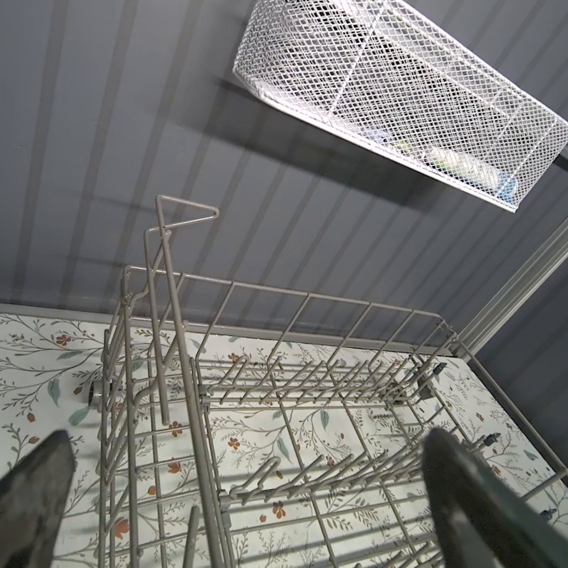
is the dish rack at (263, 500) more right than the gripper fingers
yes
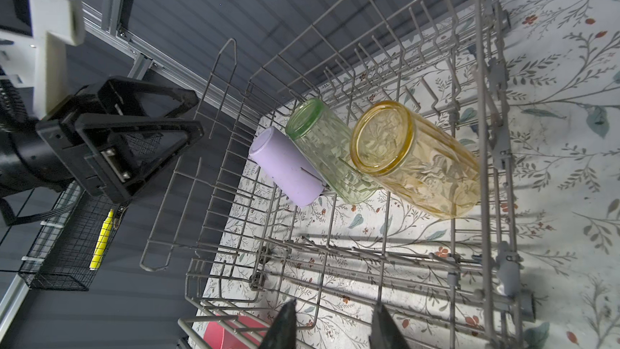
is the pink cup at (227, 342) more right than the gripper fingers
no
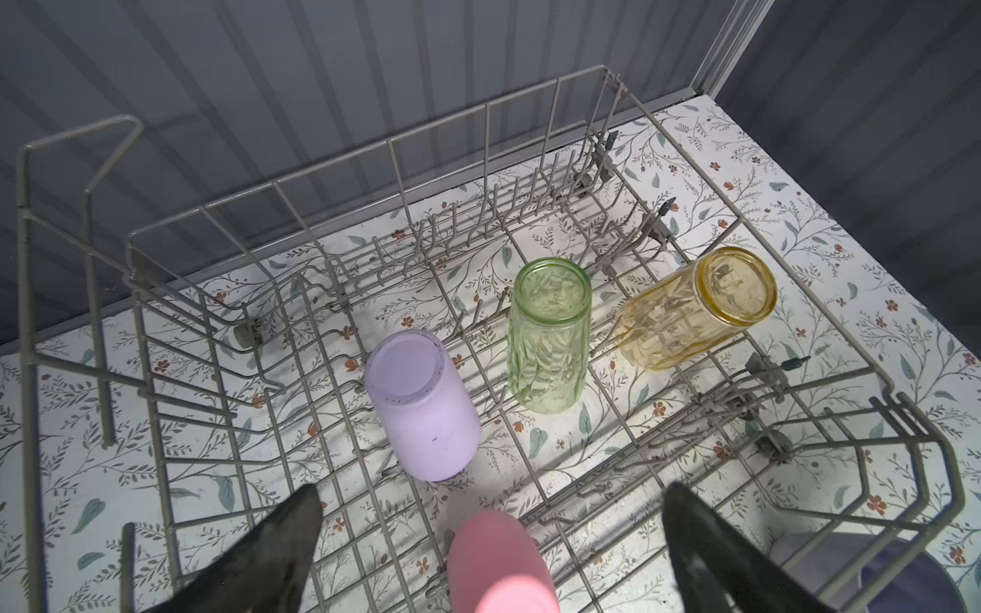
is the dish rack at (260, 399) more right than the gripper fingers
no
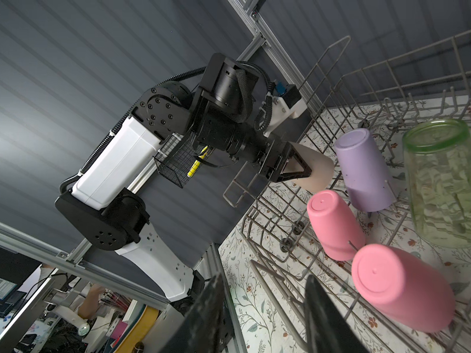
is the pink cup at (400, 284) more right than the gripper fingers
yes
